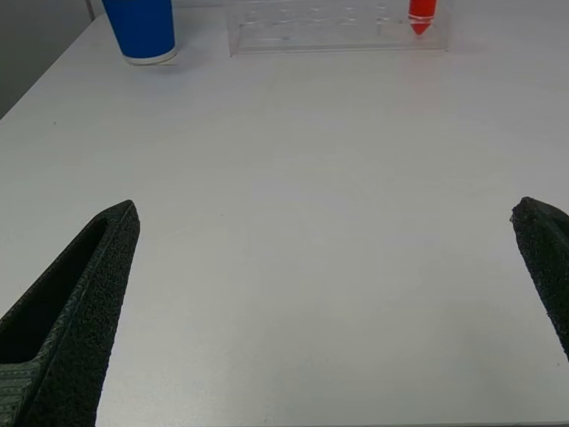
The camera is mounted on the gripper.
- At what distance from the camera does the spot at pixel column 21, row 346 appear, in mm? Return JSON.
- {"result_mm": 81}
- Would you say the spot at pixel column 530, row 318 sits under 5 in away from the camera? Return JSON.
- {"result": false}
